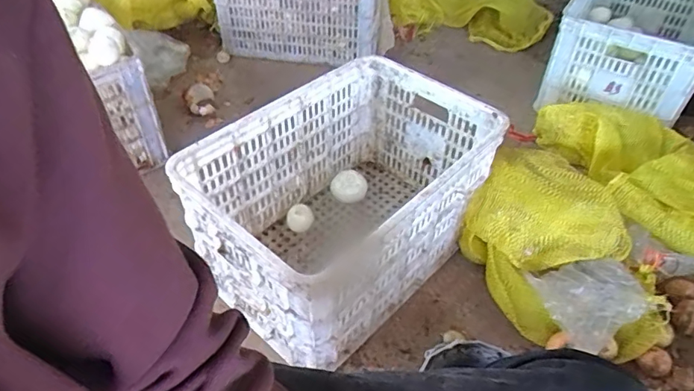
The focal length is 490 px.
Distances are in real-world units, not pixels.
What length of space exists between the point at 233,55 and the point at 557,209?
110.1 cm

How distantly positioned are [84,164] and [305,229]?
821 millimetres

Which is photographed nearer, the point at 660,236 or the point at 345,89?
the point at 660,236

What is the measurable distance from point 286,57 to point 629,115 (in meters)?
0.94

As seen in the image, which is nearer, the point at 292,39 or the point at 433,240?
the point at 433,240

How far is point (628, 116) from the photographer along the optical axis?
3.591 feet

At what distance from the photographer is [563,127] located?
1039 millimetres

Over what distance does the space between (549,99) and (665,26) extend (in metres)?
0.37

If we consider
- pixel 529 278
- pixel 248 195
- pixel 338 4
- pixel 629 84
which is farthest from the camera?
pixel 338 4

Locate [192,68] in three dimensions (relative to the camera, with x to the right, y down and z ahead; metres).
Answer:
(-0.480, -0.394, 1.529)

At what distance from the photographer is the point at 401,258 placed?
81.9 centimetres

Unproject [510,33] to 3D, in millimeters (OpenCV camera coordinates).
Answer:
(491, -487, 1486)

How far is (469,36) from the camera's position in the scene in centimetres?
151.6

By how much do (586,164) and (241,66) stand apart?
1.01 metres

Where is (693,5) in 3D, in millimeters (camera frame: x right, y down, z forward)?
(847, -464, 1206)

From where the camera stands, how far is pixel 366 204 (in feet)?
3.57

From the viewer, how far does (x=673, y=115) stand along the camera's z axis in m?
1.13

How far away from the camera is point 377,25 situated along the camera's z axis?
1421 millimetres

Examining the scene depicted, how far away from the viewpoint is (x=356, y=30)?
1.42 metres

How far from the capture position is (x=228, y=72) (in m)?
1.49

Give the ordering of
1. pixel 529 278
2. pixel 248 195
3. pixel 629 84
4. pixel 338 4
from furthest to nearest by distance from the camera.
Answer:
pixel 338 4, pixel 629 84, pixel 248 195, pixel 529 278

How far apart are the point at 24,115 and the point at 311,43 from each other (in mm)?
1374

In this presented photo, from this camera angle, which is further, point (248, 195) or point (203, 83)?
point (203, 83)
